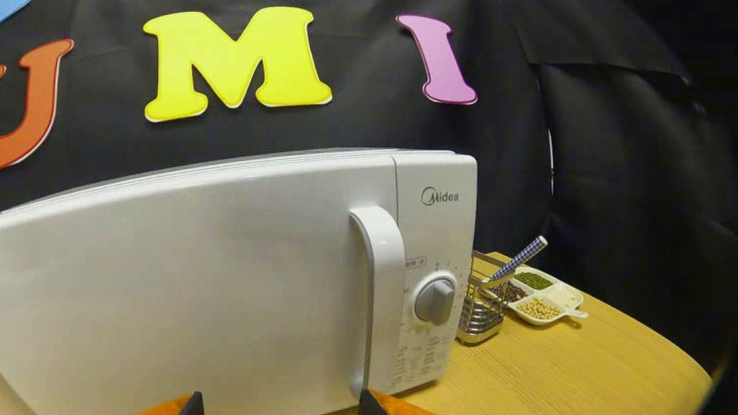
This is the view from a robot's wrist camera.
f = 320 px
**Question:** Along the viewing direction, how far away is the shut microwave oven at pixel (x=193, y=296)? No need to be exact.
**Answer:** Maybe 0.14m.

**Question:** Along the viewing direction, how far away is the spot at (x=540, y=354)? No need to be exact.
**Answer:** Maybe 0.31m.

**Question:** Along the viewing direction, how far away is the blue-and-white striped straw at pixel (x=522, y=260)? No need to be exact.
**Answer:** Maybe 0.34m.

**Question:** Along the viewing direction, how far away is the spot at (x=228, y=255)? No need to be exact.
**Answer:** Maybe 0.15m.

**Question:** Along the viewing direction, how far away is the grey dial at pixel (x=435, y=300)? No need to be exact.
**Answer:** Maybe 0.21m.

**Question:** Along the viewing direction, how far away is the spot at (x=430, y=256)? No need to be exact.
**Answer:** Maybe 0.20m.

